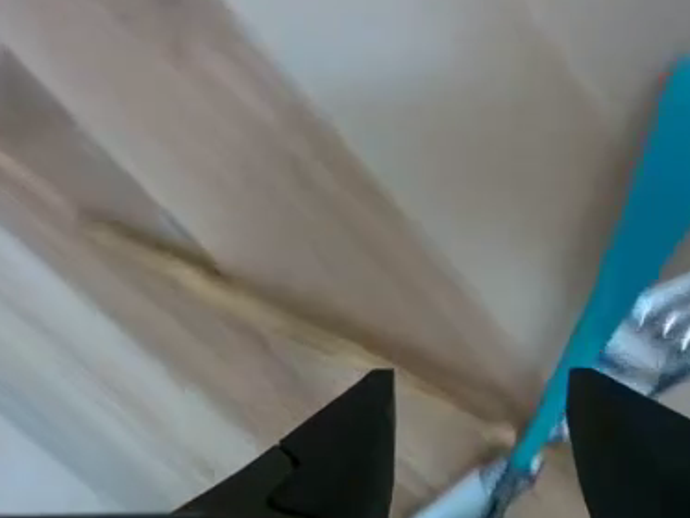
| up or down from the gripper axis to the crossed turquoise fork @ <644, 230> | up |
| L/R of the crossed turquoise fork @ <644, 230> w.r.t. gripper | right |
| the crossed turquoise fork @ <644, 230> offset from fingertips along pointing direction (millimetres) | 23 |
